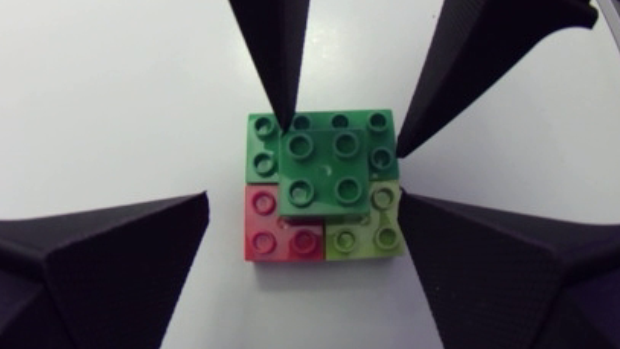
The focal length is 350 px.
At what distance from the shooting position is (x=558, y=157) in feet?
0.514

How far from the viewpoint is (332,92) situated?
169 millimetres

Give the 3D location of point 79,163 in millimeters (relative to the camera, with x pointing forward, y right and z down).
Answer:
(162, -127, 0)

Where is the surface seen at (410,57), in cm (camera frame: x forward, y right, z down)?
(17.3, 5.5, -6.1)

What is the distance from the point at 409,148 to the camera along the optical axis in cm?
11.5

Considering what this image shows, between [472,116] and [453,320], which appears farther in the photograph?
[472,116]

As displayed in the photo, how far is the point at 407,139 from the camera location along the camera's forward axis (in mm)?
112

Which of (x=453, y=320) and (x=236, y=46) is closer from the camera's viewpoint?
(x=453, y=320)

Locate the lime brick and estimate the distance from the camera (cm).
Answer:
(361, 233), 13.1 cm

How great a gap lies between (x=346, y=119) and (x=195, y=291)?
0.102 meters

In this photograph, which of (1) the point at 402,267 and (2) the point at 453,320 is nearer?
(2) the point at 453,320

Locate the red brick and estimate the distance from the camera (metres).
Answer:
(273, 229), 0.131 metres

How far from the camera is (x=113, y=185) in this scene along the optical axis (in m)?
0.159

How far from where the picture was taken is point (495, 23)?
0.068 m

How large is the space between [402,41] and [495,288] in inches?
5.86

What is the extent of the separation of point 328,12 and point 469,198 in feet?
0.416

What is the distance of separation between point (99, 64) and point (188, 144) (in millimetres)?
87

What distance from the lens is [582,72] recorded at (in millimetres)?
169

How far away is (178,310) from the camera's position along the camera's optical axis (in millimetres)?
144
